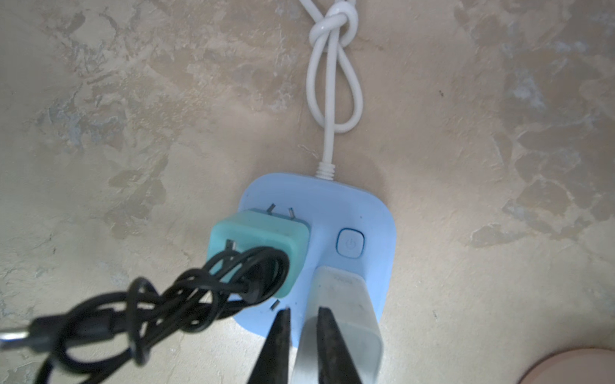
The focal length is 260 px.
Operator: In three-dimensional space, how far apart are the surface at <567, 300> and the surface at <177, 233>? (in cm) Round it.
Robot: 27 cm
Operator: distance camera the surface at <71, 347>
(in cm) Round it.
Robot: 6 cm
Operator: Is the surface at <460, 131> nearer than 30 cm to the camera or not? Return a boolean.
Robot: true
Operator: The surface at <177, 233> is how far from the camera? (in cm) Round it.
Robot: 20 cm
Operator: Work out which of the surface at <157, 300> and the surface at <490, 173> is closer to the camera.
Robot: the surface at <157, 300>
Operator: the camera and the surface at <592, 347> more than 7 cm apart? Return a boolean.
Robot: true
